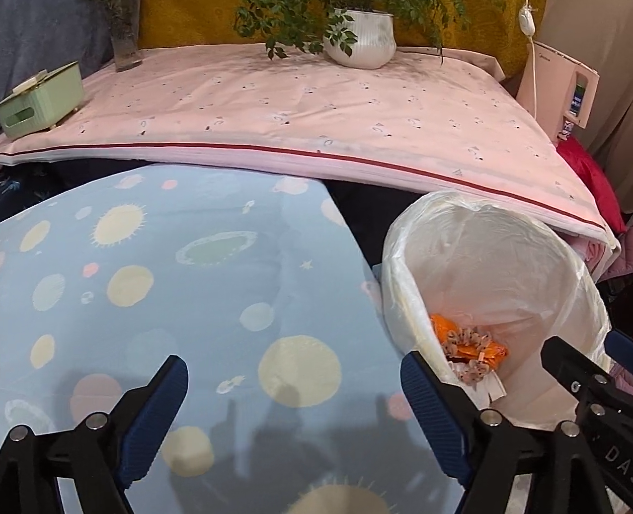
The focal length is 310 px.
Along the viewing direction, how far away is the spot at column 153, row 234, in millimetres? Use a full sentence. From where the picture was taken, the spot at column 153, row 234 is about 274 mm away.
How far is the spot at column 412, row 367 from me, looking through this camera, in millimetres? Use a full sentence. The distance from the camera to the spot at column 412, row 367 is 104 mm.
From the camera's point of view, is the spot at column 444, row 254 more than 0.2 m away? yes
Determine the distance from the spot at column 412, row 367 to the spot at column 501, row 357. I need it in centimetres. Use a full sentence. From the spot at column 412, row 367 to the spot at column 501, row 357 it is 31.0 cm.
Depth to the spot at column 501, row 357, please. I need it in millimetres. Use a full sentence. The distance between the lens and the spot at column 501, row 357 is 326 mm.
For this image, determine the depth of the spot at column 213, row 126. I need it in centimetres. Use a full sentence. The range from the camera to the spot at column 213, row 126 is 34.0 cm.
